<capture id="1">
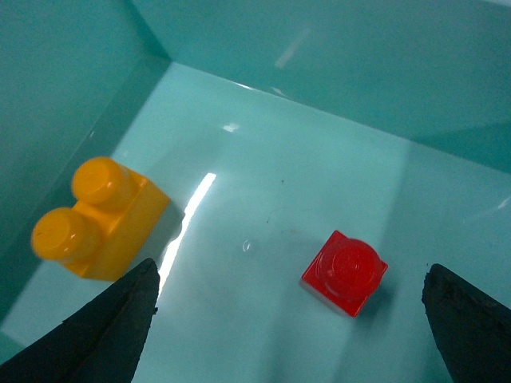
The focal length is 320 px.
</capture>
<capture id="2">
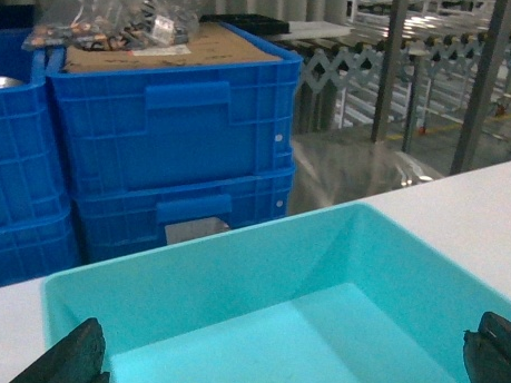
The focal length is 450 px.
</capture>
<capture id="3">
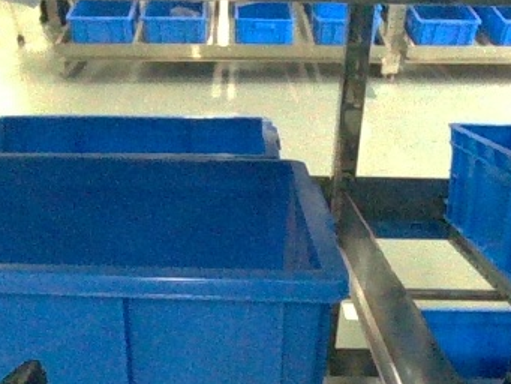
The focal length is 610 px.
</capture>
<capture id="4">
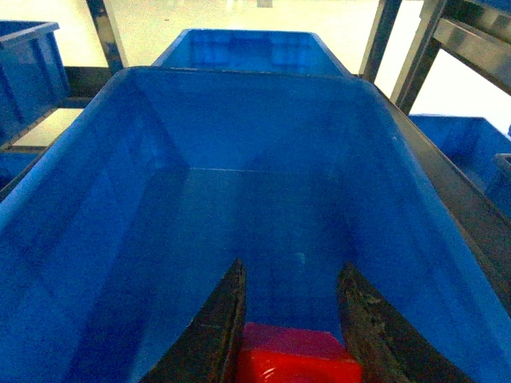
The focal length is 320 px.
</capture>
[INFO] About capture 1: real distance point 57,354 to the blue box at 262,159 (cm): 17.2
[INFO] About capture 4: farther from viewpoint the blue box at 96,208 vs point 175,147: point 175,147
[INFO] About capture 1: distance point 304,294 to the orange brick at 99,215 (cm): 12.2
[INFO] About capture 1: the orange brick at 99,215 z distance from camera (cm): 16.6
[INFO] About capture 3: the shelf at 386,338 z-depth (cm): 65.2
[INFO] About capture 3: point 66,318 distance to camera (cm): 36.7
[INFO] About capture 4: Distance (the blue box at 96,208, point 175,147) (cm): 19.2
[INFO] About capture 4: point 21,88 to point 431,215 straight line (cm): 78.6
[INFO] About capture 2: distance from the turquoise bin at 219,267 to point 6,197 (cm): 27.2
